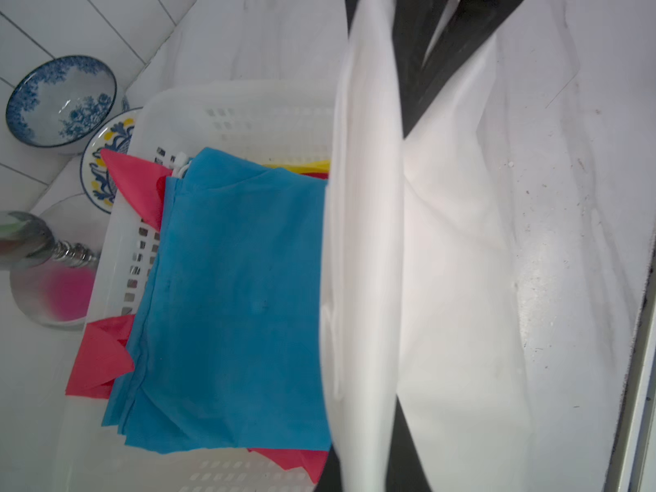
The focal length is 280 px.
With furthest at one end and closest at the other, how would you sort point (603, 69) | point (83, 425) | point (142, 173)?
point (603, 69), point (142, 173), point (83, 425)

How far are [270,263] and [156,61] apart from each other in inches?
14.32

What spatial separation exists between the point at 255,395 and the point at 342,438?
0.188m

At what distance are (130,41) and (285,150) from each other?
305 mm

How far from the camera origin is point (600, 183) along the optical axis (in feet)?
0.997

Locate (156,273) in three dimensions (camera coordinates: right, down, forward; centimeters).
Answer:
(-14.9, 2.3, 26.4)

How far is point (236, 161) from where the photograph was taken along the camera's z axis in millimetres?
284

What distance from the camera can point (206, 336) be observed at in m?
0.243

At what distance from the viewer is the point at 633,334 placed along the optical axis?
26.3 centimetres

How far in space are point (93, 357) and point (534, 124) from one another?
1.646 feet

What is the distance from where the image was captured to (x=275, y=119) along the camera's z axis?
0.278 m

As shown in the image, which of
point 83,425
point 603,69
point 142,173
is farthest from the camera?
point 603,69

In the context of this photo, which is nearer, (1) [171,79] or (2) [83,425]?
(2) [83,425]

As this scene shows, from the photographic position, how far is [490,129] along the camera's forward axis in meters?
0.337

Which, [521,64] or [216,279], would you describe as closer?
[216,279]

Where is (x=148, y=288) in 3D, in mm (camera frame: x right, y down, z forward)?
(-154, 34, 262)

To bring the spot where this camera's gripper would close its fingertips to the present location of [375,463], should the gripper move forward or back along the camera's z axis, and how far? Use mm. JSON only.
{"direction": "back", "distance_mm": 34}

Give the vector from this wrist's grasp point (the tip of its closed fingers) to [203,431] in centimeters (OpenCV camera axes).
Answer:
(-10.8, 8.5, 13.4)

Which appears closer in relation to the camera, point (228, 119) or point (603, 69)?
point (228, 119)

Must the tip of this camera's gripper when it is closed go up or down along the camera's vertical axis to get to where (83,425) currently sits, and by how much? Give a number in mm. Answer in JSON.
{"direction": "down", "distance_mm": 72}

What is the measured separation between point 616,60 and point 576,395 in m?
0.427

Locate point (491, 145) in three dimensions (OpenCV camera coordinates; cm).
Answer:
(21.2, -12.2, 33.2)

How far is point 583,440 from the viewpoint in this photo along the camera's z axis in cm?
24.9

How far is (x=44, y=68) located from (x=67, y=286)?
0.809 feet

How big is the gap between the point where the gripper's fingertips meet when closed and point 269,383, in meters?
0.155

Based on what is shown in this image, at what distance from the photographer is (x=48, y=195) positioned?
1.279 feet

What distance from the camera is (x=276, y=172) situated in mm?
271
